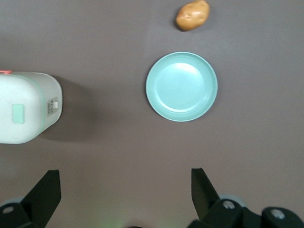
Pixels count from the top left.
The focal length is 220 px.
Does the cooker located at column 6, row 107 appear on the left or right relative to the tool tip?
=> left
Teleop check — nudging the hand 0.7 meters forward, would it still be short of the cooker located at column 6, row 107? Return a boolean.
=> false
